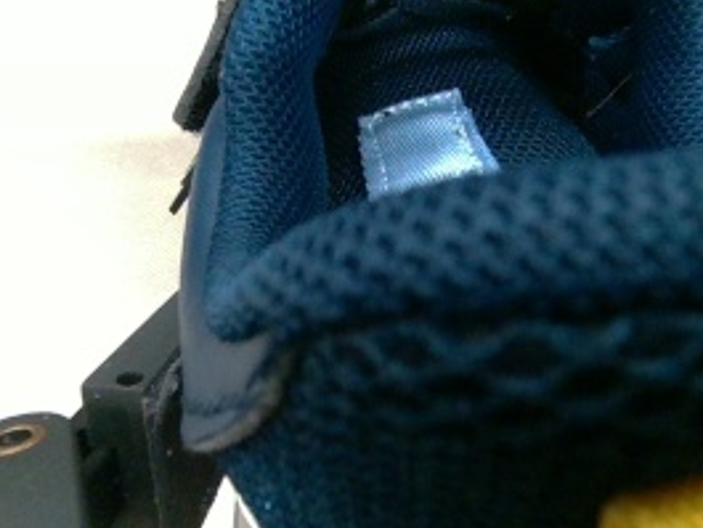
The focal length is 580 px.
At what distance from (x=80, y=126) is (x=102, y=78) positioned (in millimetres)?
30

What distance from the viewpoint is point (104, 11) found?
267 millimetres

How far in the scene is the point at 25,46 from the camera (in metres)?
0.252

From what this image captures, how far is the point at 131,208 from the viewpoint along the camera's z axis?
0.178 meters

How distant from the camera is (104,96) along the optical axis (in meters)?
0.221

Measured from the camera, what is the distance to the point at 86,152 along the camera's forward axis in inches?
7.83

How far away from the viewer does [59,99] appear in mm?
222

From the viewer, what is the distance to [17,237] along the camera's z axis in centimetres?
17.5

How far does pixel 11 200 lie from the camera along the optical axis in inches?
7.33

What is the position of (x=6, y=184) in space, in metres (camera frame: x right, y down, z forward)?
(-0.108, -0.025, 0.192)

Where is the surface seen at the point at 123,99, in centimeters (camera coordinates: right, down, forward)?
(-8.2, -5.9, 21.8)

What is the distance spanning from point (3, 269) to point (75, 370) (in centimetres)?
4.6

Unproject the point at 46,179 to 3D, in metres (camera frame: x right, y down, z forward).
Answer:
(-0.096, -0.027, 0.192)

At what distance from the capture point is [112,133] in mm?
204
